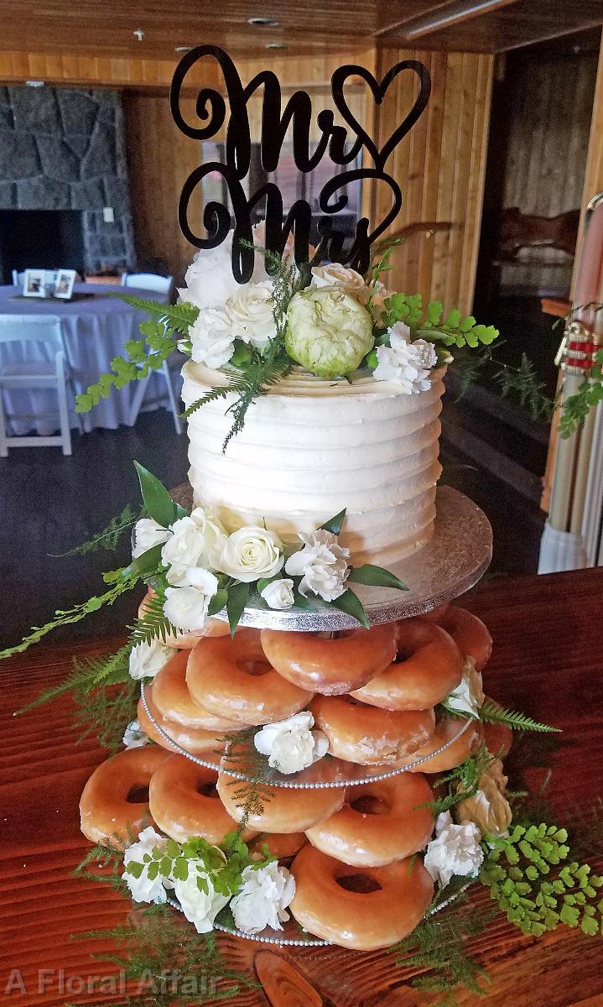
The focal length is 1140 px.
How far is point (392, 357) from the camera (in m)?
0.810
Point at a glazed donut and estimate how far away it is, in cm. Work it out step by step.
Position in the image: (358, 900)
Endpoints: (295, 893), (427, 905)
Span in pixels = √((427 - 295)² + (905 - 893)²) = 133 px
Real span ≈ 9.7 cm
Distance from the camera = focal length × real span / span in pixels = 1140 × 9.7 / 133 = 83.1 cm
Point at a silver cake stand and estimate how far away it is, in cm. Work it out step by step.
Position in the image: (415, 571)
Endpoints: (215, 618), (491, 534)
Span in pixels = √((491 - 215)² + (618 - 534)²) = 288 px
Real span ≈ 21.4 cm
Distance from the camera = focal length × real span / span in pixels = 1140 × 21.4 / 288 = 84.7 cm
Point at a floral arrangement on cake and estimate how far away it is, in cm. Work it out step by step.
Position in the image: (291, 327)
Endpoints: (128, 342), (493, 327)
Span in pixels = √((493 - 128)² + (342 - 327)²) = 365 px
Real span ≈ 26.3 cm
Distance from the camera = focal length × real span / span in pixels = 1140 × 26.3 / 365 = 82.1 cm
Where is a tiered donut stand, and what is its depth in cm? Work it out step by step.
Position in the image: (382, 607)
Endpoints: (217, 926), (467, 498)
Span in pixels = √((467 - 217)² + (926 - 498)²) = 496 px
Real span ≈ 36.9 cm
Distance from the camera = focal length × real span / span in pixels = 1140 × 36.9 / 496 = 84.8 cm
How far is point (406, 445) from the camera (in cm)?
83.7
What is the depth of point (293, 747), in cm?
83.1
